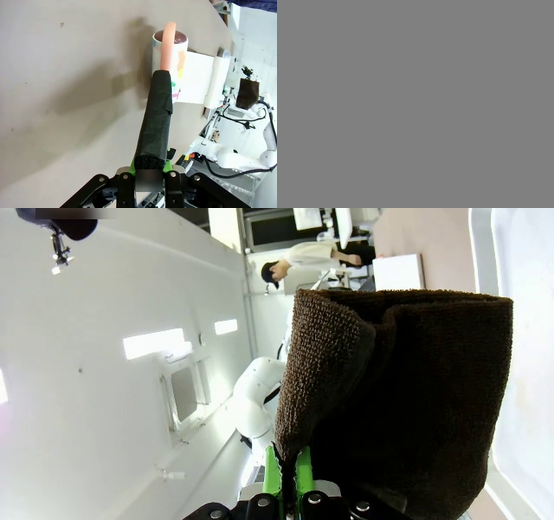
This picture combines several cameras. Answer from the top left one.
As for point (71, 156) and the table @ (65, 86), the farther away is point (71, 156).
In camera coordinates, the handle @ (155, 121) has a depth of 12 cm.
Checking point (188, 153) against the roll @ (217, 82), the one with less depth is the roll @ (217, 82).
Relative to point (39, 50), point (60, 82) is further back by 3 cm.
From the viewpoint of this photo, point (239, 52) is 295 cm away.
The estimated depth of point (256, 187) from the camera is 300 cm.
